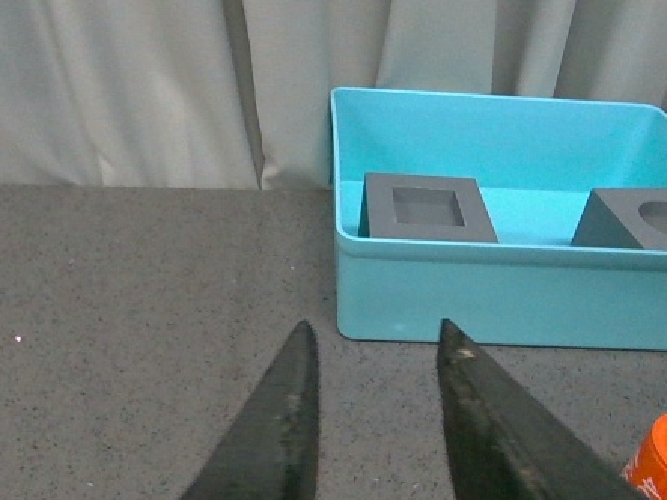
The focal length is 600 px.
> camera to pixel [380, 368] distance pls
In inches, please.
17.3 in or so.
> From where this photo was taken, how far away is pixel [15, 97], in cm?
Depth: 53.8 cm.
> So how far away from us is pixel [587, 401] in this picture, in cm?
Roughly 43.1 cm.
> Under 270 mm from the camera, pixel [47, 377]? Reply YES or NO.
NO
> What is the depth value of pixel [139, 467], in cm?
Roughly 36.2 cm from the viewpoint.
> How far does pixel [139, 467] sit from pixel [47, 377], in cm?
It comes to 10.4 cm.
